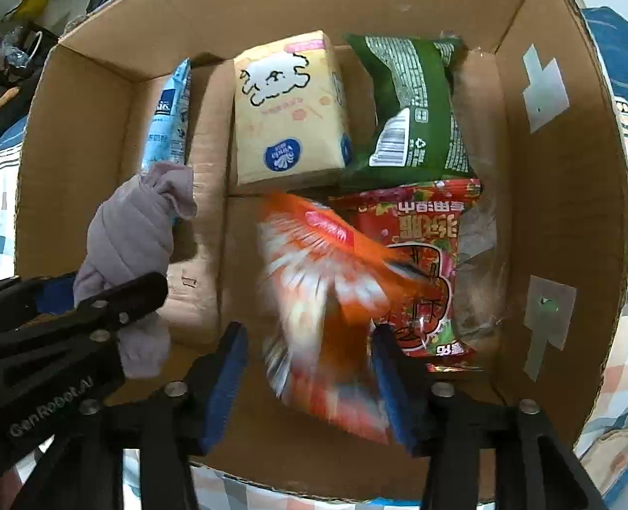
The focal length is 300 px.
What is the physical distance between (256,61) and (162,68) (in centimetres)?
11.5

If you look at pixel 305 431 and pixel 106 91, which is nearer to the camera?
pixel 305 431

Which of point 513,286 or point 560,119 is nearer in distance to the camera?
point 560,119

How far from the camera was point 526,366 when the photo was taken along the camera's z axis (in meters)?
0.145

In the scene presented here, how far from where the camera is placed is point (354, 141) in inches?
7.57

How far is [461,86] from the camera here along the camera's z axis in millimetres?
177

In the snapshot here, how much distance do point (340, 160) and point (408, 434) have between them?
0.136m

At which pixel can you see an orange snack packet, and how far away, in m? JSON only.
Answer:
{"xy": [320, 292], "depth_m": 0.122}

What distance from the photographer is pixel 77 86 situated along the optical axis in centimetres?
17.5

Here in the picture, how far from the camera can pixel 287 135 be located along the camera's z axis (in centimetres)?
16.8

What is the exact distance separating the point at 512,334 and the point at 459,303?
0.045 m

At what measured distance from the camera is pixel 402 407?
71 millimetres

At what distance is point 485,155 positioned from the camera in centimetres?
18.0

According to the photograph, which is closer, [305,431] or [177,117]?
[305,431]

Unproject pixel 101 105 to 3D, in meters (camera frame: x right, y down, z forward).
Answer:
(-0.198, -0.137, 0.206)

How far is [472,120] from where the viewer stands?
0.179 meters

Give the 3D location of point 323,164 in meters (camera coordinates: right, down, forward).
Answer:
(0.005, -0.050, 0.162)

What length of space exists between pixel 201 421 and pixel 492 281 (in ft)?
0.641
